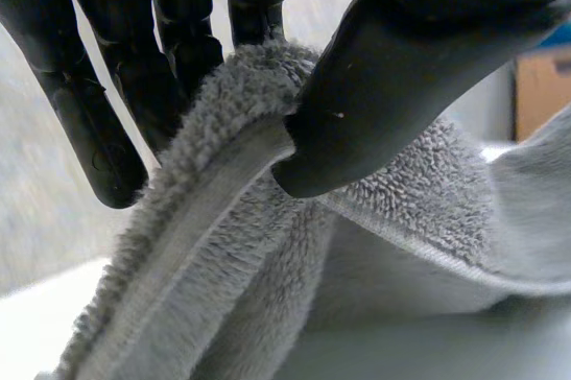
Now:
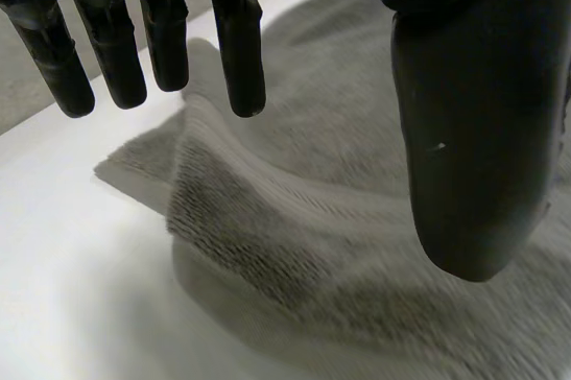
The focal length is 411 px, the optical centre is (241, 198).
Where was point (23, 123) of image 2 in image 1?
[59, 280]
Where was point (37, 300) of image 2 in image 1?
out of view
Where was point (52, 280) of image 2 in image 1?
out of view
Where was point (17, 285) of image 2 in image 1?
out of view
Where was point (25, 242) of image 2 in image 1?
out of view
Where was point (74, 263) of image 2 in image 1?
out of view
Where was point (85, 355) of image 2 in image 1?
out of view
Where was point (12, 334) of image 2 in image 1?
out of view
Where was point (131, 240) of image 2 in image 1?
out of view
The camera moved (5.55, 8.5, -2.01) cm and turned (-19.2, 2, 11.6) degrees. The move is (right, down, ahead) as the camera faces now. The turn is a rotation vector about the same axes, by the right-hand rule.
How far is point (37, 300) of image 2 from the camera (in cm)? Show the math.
Same point in image 1: out of view, so can't triangulate
Estimated depth: about 25.0 cm
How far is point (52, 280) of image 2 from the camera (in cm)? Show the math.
Same point in image 1: out of view, so can't triangulate
Estimated depth: about 25.9 cm
